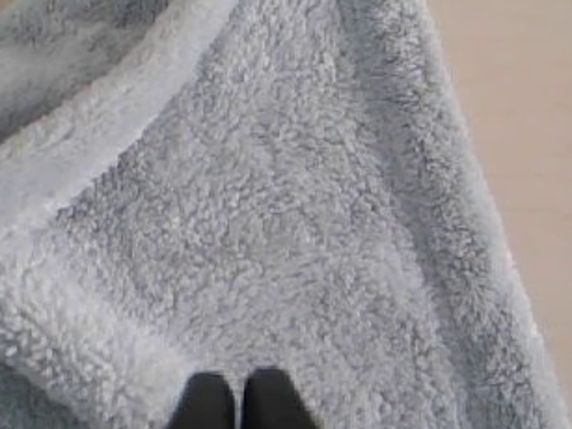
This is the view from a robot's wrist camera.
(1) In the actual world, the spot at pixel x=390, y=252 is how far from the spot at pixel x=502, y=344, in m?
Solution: It's about 0.03 meters.
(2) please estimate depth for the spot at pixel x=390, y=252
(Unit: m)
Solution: Maybe 0.23 meters.
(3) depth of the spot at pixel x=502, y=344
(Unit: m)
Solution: I'd say 0.22 meters.
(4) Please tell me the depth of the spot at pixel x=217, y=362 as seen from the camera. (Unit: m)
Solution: Approximately 0.22 meters.
